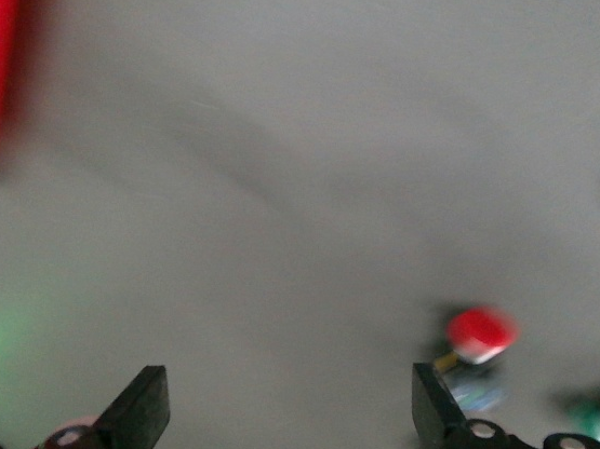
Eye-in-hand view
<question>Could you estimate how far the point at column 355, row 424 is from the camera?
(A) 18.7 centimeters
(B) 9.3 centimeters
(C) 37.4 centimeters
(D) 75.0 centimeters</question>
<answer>(C)</answer>
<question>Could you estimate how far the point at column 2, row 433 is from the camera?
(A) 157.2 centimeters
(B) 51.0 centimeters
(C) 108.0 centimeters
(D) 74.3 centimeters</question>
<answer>(B)</answer>
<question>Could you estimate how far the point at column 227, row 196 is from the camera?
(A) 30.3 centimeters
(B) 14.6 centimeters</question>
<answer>(A)</answer>
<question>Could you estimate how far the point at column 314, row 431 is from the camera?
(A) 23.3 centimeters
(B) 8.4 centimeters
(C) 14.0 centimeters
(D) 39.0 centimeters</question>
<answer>(D)</answer>
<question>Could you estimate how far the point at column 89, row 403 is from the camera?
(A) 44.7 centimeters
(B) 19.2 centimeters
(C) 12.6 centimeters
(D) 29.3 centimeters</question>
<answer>(A)</answer>
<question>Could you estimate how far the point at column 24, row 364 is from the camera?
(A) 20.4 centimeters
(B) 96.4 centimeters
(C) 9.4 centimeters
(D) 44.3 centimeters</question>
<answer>(D)</answer>
